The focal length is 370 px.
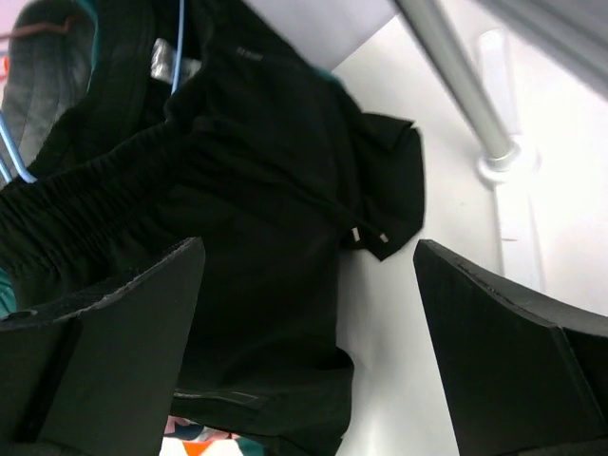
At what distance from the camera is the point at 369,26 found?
607 millimetres

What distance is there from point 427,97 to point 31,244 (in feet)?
1.670

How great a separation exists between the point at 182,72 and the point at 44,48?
141 mm

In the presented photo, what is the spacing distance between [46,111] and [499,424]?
37.4 centimetres

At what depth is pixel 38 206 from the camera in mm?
205

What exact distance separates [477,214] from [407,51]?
30.8cm

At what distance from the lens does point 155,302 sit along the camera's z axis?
96 millimetres

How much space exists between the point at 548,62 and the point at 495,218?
0.702 feet

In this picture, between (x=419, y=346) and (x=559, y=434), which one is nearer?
(x=559, y=434)

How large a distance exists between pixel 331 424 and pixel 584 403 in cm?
30.0

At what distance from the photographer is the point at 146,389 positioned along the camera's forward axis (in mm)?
94

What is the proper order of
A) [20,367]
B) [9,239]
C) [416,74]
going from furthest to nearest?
[416,74] → [9,239] → [20,367]

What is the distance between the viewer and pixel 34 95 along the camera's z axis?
30.3cm

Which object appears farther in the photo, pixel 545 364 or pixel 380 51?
pixel 380 51

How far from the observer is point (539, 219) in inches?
14.73

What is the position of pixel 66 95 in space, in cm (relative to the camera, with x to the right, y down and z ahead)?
(-21.6, -11.0, 32.1)

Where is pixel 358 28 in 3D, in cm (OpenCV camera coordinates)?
(7.9, -31.6, 60.5)

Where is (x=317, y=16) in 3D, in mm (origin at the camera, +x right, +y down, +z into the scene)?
(11, -318, 574)

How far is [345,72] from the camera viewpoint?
0.653 metres

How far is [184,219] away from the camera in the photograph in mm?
249

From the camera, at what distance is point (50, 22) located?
12.51 inches

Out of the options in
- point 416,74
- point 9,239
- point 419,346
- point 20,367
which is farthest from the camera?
point 416,74

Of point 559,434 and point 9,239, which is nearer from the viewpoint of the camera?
point 559,434
